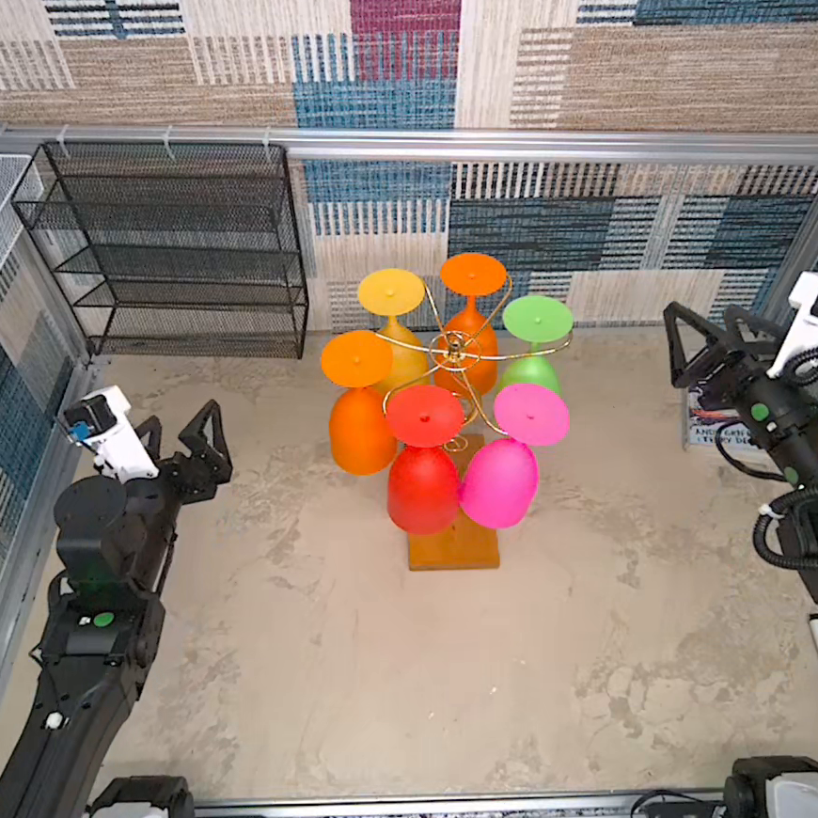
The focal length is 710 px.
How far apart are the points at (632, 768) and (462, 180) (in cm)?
80.3
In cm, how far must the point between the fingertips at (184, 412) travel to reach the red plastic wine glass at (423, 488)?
26.7
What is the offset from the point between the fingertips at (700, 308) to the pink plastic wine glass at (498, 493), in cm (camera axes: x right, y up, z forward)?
-18.6, -19.1, 8.3
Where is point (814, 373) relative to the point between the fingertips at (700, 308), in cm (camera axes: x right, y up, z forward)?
6.0, -6.8, -9.1
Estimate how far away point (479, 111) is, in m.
0.965
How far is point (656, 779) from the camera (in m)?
0.797
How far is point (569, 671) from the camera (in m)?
0.873
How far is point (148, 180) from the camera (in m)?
1.029
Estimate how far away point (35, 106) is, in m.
0.937
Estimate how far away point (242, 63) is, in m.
0.899
